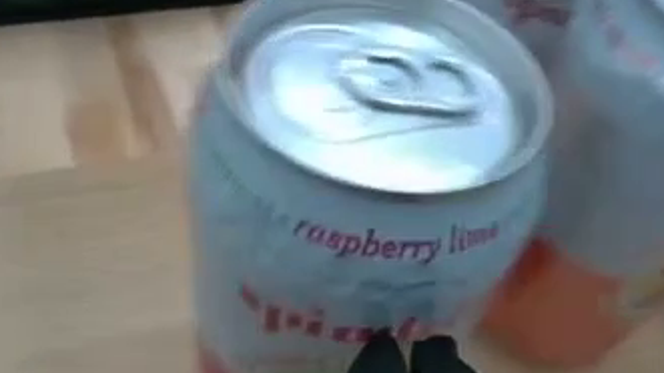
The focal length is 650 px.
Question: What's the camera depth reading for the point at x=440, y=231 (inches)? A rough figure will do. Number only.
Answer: 4

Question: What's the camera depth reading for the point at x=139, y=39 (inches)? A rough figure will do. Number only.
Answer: 21

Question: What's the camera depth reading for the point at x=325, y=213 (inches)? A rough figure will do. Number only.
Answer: 4

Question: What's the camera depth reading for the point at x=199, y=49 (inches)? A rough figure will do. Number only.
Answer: 21

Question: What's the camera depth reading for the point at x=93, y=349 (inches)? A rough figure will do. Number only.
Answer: 8

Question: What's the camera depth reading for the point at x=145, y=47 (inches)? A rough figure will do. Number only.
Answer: 21

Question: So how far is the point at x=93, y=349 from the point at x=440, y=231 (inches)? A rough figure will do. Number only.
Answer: 5

